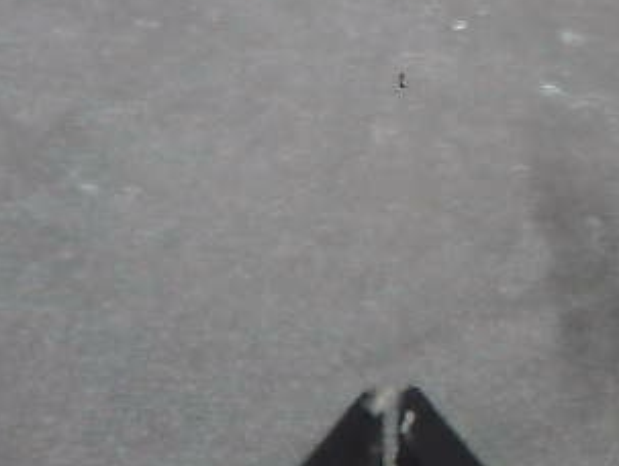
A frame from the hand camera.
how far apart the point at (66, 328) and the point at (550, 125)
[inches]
9.7
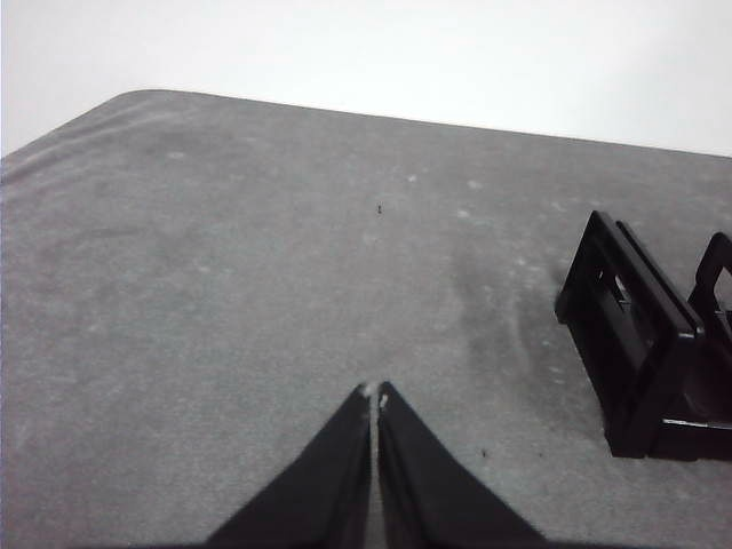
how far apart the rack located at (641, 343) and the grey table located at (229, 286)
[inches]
9.8
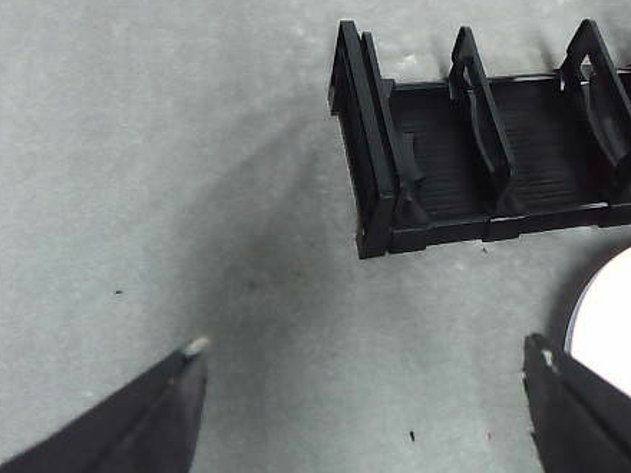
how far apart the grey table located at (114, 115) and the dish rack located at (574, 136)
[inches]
12.1
